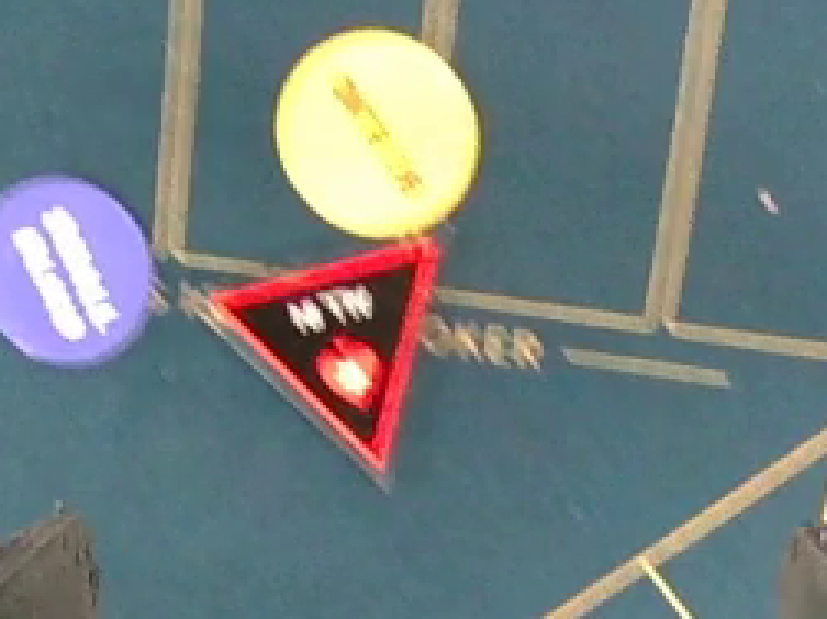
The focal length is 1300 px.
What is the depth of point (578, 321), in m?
0.323
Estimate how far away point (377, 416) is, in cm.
32.8
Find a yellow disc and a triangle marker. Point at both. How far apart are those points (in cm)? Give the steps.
Yellow disc: at (377, 120), depth: about 31.5 cm
Triangle marker: at (331, 334), depth: about 32.5 cm
Offset in the image plane: about 5.3 cm
Depth offset = 32.5 - 31.5 = 1.0 cm
Distance = sqrt(offset in the image plane^2 + depth offset^2) = sqrt(5.3^2 + 1.0^2) = 5.4 cm
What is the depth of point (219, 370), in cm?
33.7
